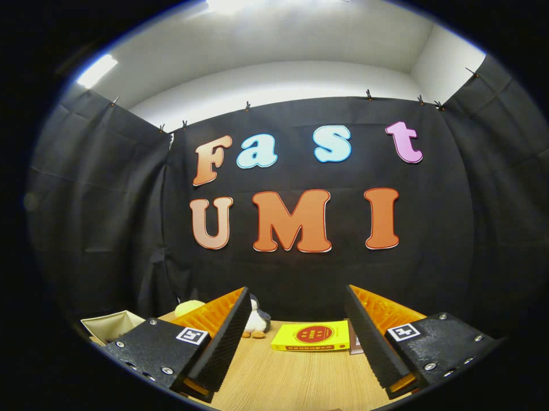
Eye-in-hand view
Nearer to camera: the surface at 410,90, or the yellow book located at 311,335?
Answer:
The yellow book located at 311,335 is nearer.
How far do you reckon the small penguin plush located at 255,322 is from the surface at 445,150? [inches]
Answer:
Just about 50 inches.
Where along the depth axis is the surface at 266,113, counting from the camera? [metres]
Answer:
0.99 metres, roughly.
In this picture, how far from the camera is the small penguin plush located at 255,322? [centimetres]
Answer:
About 56 centimetres.
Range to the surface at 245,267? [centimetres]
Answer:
Looks like 88 centimetres.
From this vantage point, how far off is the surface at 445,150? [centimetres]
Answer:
Looks like 62 centimetres.
